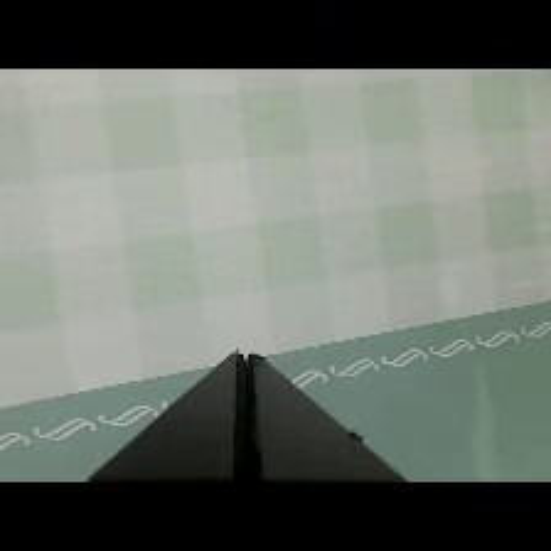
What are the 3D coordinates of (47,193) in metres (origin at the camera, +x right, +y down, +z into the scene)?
(-0.114, -0.050, 0.322)

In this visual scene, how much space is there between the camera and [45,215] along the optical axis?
1.057 ft

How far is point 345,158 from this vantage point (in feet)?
1.211

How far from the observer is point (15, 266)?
0.319 m

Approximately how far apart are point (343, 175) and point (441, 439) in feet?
0.600

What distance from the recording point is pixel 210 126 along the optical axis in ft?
1.133

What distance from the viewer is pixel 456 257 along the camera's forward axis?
390mm

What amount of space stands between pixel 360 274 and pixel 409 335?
5.3cm

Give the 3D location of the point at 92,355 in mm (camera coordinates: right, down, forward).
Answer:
(-92, 39, 330)

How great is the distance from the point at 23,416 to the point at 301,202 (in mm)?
200

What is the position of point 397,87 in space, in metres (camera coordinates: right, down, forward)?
(0.090, -0.126, 0.377)

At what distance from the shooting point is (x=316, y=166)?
364 mm

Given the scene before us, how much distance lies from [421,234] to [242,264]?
0.121m

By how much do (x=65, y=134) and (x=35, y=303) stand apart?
94mm

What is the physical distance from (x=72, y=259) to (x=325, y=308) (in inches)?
6.00

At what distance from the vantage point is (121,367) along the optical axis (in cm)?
33.4

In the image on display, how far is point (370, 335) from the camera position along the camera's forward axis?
37.4 cm

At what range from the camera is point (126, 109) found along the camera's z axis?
0.333m
